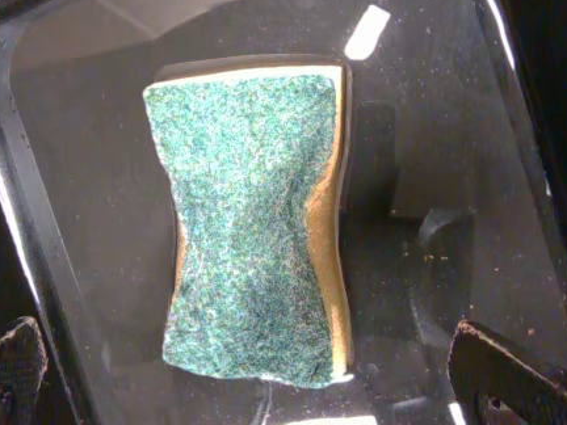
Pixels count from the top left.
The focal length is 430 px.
The gripper's vertical error to the green sponge, expressed in its own frame, is 1.4 centimetres up.
The forward distance from the fingertips along the tool axis to the green sponge is 3.4 centimetres.
